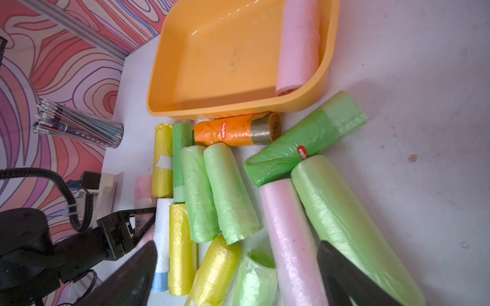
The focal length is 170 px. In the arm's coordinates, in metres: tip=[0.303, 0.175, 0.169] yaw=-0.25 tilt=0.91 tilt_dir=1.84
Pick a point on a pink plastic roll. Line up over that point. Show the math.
Pink plastic roll: at (293, 245)
Going straight down, the gripper lands at: (293, 230)
Gap right in the picture ≈ -0.001 m
Gap up in the picture ≈ -0.015 m
Picture right, in the arm's axes = (cos(yaw), sin(yaw)) = (cos(-0.25), sin(-0.25)) = (0.969, -0.247)
Picture up, in the arm's axes = (-sin(yaw), cos(yaw)) = (0.247, 0.969)
Move = gap right × picture right + gap up × picture up = -0.001 × (0.969, -0.247) + (-0.015) × (0.247, 0.969) = (-0.005, -0.014) m
Goal = tip + move = (0.303, 0.175) + (-0.005, -0.014) = (0.298, 0.161) m
Distance to move = √((-0.005)² + (-0.014)²) = 0.015 m
Already lined up (within 0.02 m)? 0.015 < 0.02, so yes
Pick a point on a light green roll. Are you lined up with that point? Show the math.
Light green roll: at (237, 215)
Going straight down, the gripper lands at: (293, 230)
Gap right in the picture ≈ -0.074 m
Gap up in the picture ≈ 0.013 m
Picture right, in the arm's axes = (cos(yaw), sin(yaw)) = (cos(-0.25), sin(-0.25)) = (0.969, -0.247)
Picture up, in the arm's axes = (-sin(yaw), cos(yaw)) = (0.247, 0.969)
Move = gap right × picture right + gap up × picture up = -0.074 × (0.969, -0.247) + 0.013 × (0.247, 0.969) = (-0.068, 0.031) m
Goal = tip + move = (0.303, 0.175) + (-0.068, 0.031) = (0.235, 0.206) m
Distance to move = √((-0.068)² + 0.031²) = 0.075 m
Lined up (within 0.02 m)? 0.075 ≥ 0.02, so no
